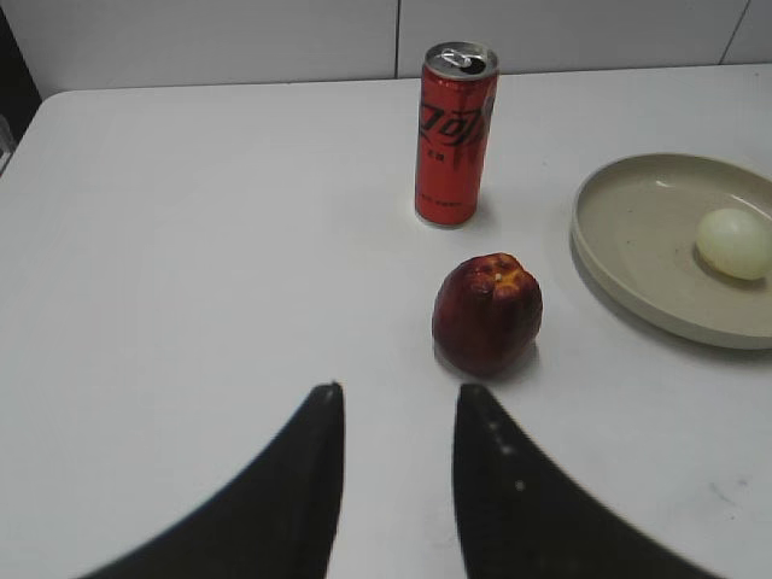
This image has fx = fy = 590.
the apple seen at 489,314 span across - 7.3 centimetres
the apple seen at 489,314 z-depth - 33.4 centimetres
